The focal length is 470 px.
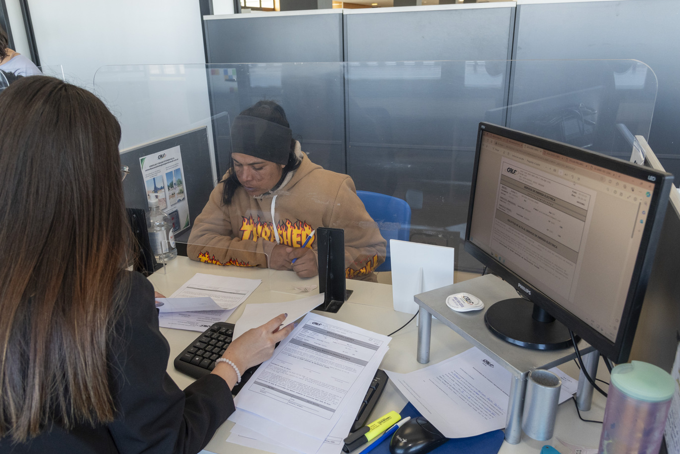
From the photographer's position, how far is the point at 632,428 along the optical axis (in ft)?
2.01

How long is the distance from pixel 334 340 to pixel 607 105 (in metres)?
1.53

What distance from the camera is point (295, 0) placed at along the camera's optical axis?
4.40m

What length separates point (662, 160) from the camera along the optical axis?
2592 millimetres

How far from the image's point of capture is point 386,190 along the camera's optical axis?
201cm

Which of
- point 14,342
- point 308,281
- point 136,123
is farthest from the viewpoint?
point 136,123

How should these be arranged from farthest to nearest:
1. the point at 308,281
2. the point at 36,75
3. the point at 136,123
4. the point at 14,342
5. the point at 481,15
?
the point at 481,15
the point at 136,123
the point at 308,281
the point at 36,75
the point at 14,342

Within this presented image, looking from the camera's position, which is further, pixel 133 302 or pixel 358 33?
pixel 358 33

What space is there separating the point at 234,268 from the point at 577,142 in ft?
4.74

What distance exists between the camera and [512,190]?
37.6 inches

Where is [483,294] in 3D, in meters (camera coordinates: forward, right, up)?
(1.07, 0.32, -0.15)

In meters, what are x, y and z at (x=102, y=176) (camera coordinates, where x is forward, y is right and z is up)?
(0.71, -0.36, 0.08)

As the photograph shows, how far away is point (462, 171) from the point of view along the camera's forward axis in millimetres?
2037

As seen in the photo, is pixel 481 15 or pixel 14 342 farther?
pixel 481 15

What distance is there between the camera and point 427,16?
2.76 metres

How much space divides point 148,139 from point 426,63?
1139 millimetres

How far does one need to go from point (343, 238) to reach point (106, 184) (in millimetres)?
652

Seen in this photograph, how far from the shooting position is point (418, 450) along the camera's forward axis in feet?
2.66

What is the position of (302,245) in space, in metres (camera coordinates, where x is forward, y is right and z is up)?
(1.53, -0.12, -0.06)

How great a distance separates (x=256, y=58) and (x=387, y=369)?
2.73 meters

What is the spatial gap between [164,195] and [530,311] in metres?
1.22

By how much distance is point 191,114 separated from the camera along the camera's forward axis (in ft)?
5.42

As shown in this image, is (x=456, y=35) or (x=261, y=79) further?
(x=456, y=35)
